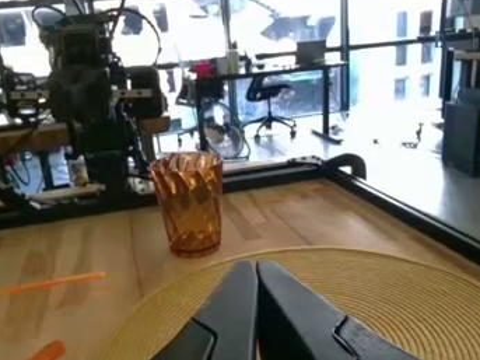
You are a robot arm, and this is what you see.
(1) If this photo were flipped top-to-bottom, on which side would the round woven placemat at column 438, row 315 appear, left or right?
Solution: right
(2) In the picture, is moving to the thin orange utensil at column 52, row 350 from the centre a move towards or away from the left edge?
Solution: towards
